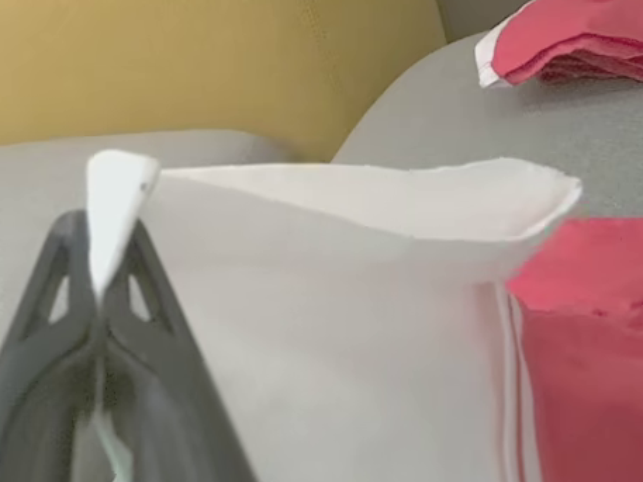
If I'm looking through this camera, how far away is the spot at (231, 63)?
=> 80.1 centimeters from the camera.
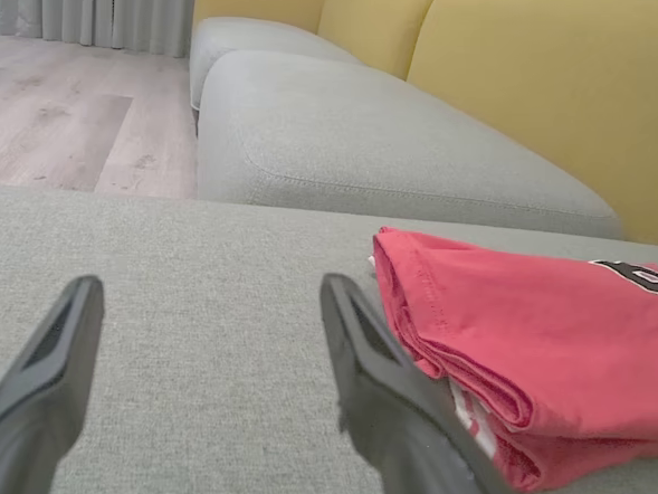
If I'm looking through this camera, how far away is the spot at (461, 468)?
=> 6.9 centimeters from the camera.
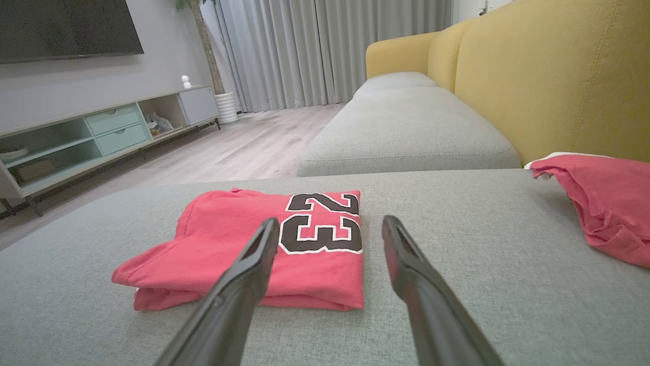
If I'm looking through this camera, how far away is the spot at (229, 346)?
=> 6.0 centimeters from the camera.
